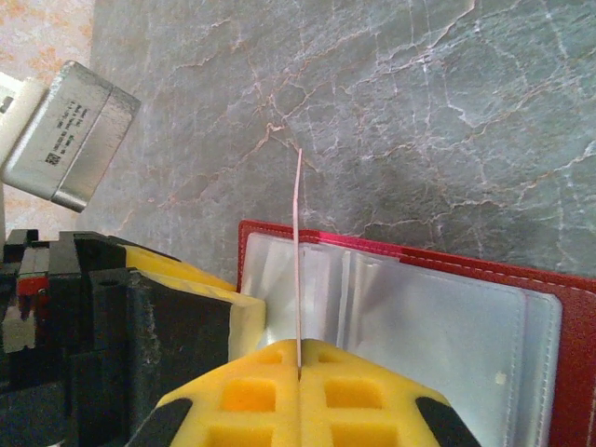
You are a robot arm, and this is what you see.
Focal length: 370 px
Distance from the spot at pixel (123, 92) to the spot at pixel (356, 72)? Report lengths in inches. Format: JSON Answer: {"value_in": 3.4}
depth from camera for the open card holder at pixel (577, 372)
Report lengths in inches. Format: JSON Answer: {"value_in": 3.4}
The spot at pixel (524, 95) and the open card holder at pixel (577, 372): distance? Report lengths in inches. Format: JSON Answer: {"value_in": 2.9}
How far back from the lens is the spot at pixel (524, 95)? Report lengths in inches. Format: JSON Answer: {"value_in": 4.0}
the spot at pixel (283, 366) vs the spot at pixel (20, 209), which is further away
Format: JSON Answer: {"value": "spot at pixel (20, 209)"}
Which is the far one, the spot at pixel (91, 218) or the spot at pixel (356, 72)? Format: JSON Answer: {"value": "spot at pixel (91, 218)"}
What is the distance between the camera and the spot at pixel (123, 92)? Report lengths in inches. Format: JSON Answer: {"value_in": 4.6}
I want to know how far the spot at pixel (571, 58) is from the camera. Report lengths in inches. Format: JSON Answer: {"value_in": 3.7}
